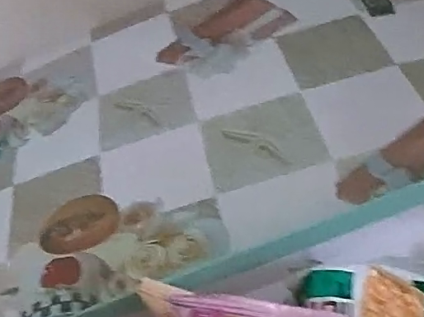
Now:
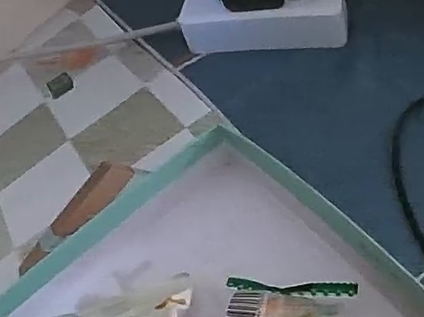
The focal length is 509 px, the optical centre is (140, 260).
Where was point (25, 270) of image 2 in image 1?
[351, 191]
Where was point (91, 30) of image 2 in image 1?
out of view
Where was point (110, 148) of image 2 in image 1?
out of view
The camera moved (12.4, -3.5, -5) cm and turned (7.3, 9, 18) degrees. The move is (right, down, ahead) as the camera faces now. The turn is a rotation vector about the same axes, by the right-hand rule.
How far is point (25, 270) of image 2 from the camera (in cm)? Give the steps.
In image 1: (351, 191)
Lens distortion: too large to triangulate
Depth ≈ 30.8 cm
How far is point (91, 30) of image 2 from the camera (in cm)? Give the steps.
In image 1: out of view, so can't triangulate
Depth ≈ 39.6 cm
